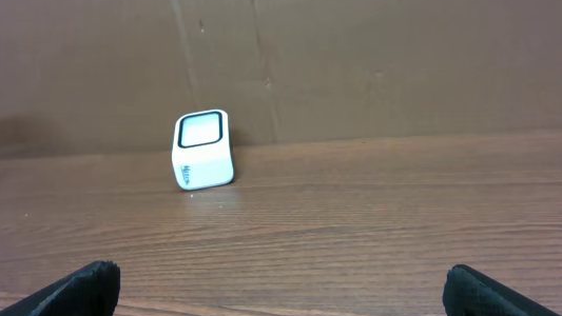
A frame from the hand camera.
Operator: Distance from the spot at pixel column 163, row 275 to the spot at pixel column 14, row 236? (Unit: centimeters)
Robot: Around 29 cm, point to point.
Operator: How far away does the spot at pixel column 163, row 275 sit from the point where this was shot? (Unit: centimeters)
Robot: About 37 cm.
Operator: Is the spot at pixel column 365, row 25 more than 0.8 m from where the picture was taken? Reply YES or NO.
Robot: NO
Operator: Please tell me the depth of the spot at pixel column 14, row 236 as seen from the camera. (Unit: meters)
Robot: 0.49 m or so.
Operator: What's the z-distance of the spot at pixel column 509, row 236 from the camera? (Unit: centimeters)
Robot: The depth is 35 cm.
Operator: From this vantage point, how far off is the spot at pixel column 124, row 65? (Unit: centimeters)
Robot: Somewhere near 66 cm.
